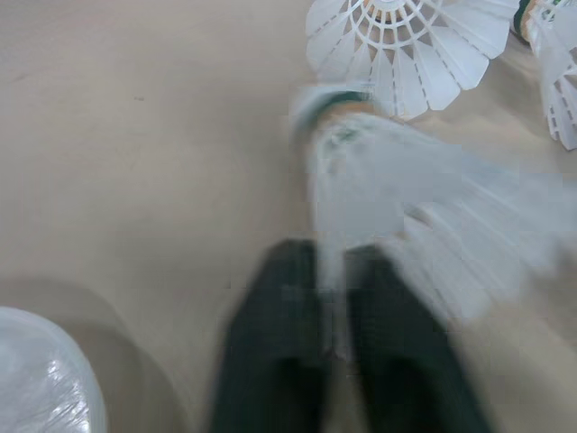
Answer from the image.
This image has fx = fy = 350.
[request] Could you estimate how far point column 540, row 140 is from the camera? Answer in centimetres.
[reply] 13.4 cm or so.
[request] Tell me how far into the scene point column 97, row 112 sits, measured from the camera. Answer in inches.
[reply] Somewhere near 4.8 in.
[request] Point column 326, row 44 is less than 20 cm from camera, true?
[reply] yes
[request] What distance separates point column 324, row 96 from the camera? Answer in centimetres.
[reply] Estimated at 12.6 cm.
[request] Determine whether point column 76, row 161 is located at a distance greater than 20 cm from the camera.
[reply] no
